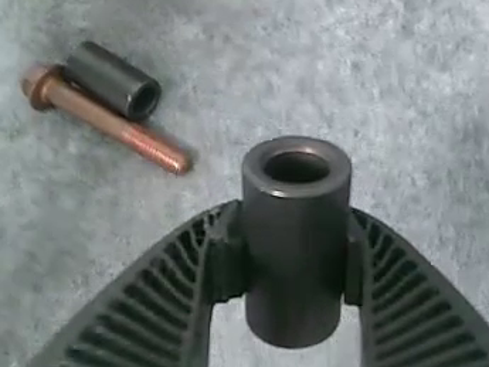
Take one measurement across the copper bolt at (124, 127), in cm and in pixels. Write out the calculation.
Real span: about 7.4 cm
Edge pixels: (24, 77), (190, 160)
Span in the image = sqrt((190 - 24)^2 + (160 - 77)^2) = 186 px
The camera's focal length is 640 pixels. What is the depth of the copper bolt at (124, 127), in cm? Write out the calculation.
Distance = focal length * real span / span in the image = 640 * 7.4 / 186 = 25.5 cm
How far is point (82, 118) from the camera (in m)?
0.24
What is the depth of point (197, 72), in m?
0.25
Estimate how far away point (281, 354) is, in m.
0.21
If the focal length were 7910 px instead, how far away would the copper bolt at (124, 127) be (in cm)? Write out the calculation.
Distance = focal length * real span / span in the image = 7910 * 7.4 / 186 = 314.7 cm
